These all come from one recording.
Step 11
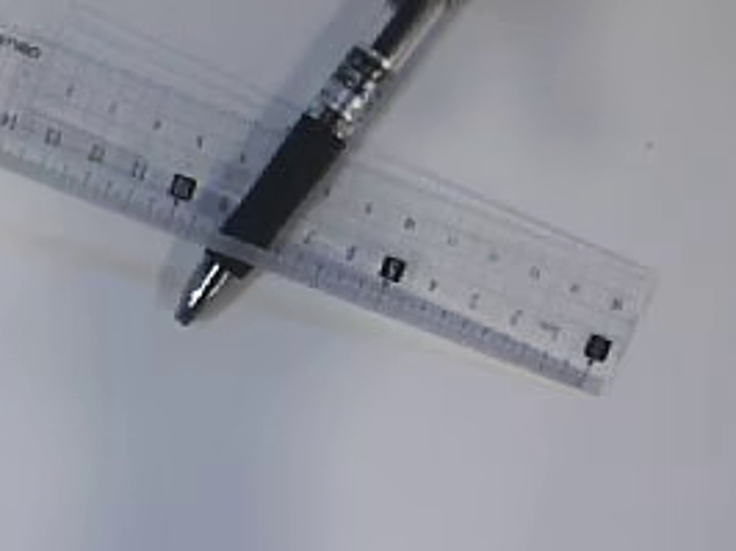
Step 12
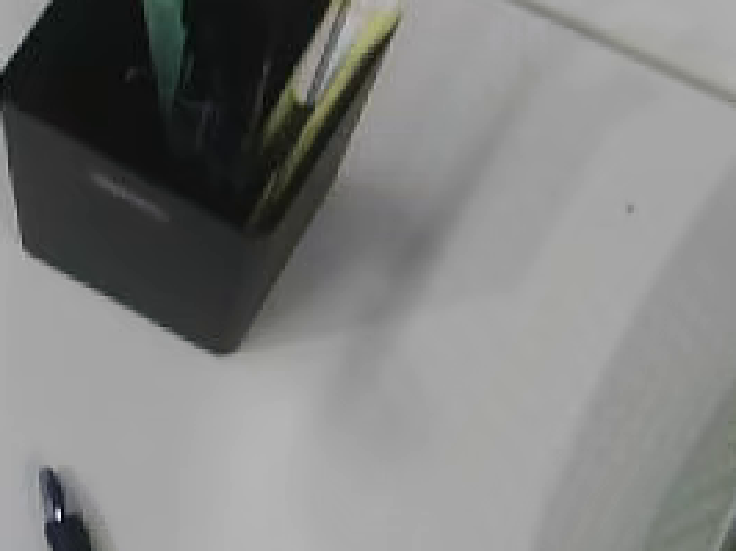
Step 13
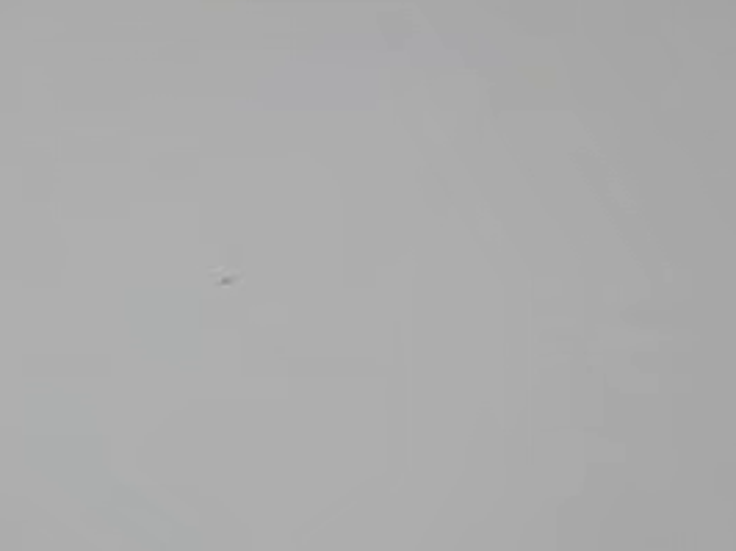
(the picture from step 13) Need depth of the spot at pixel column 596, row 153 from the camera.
The distance between the camera and the spot at pixel column 596, row 153 comes out to 499 millimeters.

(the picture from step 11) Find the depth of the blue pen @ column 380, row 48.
Measured from the camera, the blue pen @ column 380, row 48 is 302 millimeters away.

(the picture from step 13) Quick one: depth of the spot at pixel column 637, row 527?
The z-distance from the camera to the spot at pixel column 637, row 527 is 356 millimeters.

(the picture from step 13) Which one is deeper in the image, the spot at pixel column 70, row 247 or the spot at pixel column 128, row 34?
Of the pair the spot at pixel column 128, row 34 and the spot at pixel column 70, row 247, the one farther out is the spot at pixel column 128, row 34.

